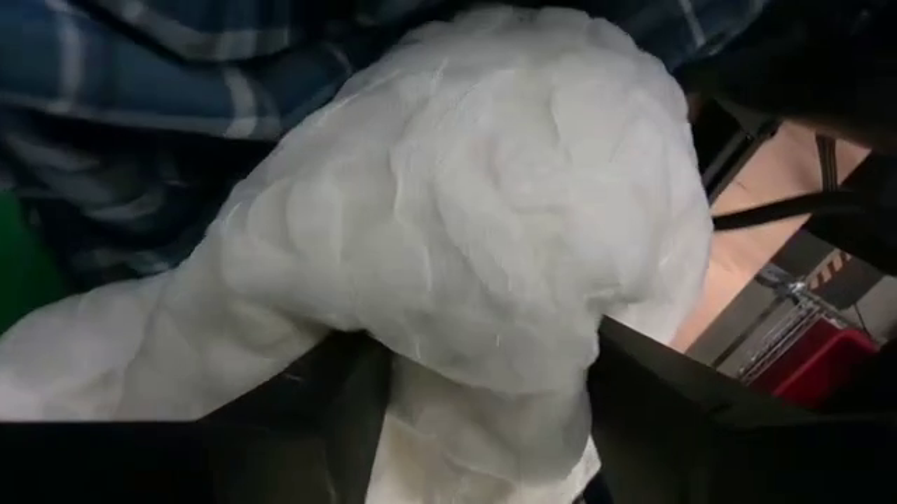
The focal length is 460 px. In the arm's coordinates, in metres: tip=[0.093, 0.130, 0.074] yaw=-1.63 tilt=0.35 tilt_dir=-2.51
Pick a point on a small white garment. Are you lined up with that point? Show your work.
Small white garment: pixel (471, 214)
Spot straight below the gripper: (490, 327)
Error right in the picture ≈ -0.008 m
Error up in the picture ≈ 0.039 m
Picture right, in the arm's axes = (cos(yaw), sin(yaw)) = (cos(-1.63), sin(-1.63)) = (-0.059, -0.998)
Picture up, in the arm's axes = (-sin(yaw), cos(yaw)) = (0.998, -0.059)
Move = error right · picture right + error up · picture up = -0.008 · (-0.059, -0.998) + 0.039 · (0.998, -0.059) = (0.039, 0.006) m
Target = tip + move = (0.093, 0.130) + (0.039, 0.006) = (0.132, 0.136) m
Distance to move = √(0.039² + 0.006²) = 0.039 m
Lined up (within 0.02 m)? 0.039 ≥ 0.02, so no
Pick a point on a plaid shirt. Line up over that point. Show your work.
Plaid shirt: pixel (157, 88)
Spot straight below the gripper: (490, 327)
Error right in the picture ≈ -0.058 m
Error up in the picture ≈ 0.057 m
Picture right, in the arm's axes = (cos(yaw), sin(yaw)) = (cos(-1.63), sin(-1.63)) = (-0.059, -0.998)
Picture up, in the arm's axes = (-sin(yaw), cos(yaw)) = (0.998, -0.059)
Move = error right · picture right + error up · picture up = -0.058 · (-0.059, -0.998) + 0.057 · (0.998, -0.059) = (0.060, 0.055) m
Target = tip + move = (0.093, 0.130) + (0.060, 0.055) = (0.153, 0.185) m
Distance to move = √(0.060² + 0.055²) = 0.081 m
Lined up before the move (within 0.02 m)? 0.081 ≥ 0.02, so no
